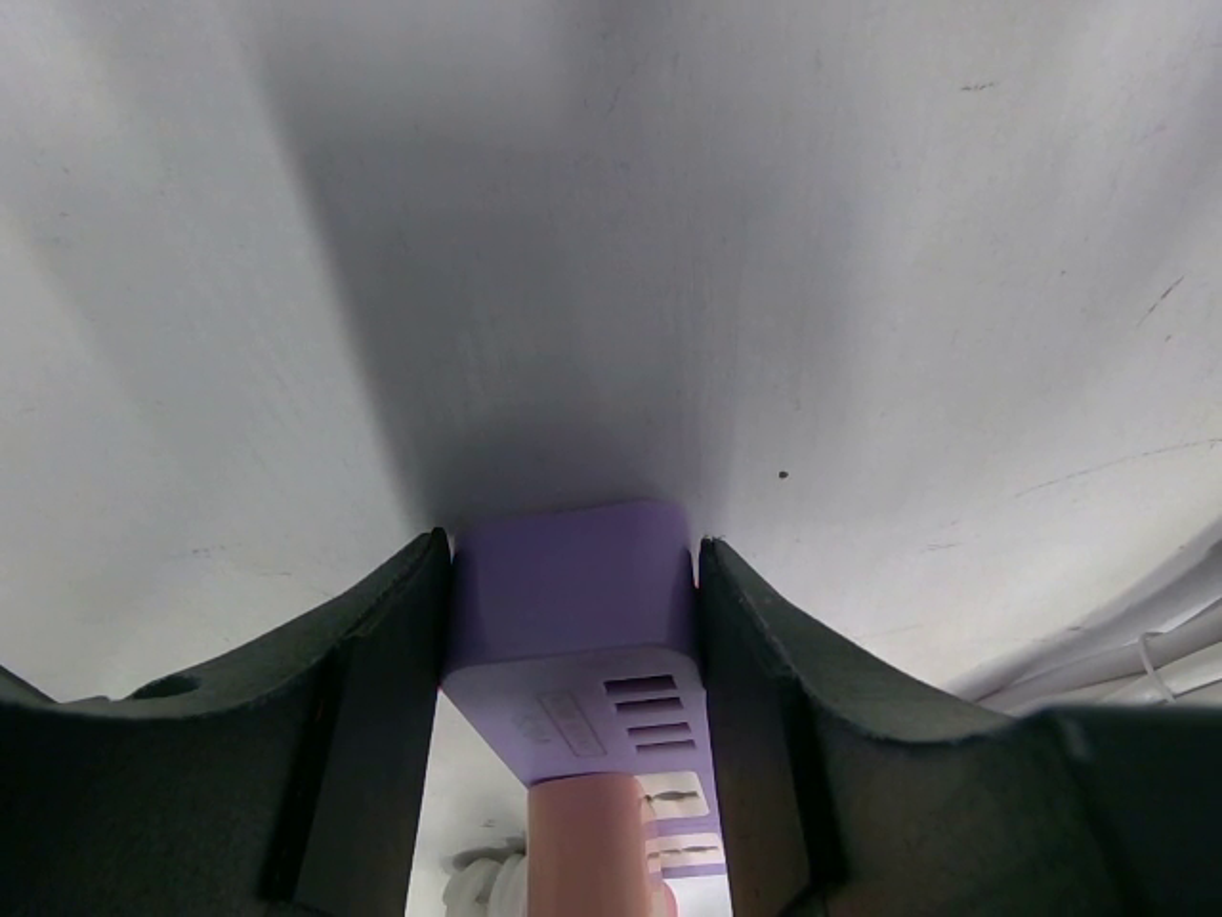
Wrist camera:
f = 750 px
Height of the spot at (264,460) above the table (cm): 0
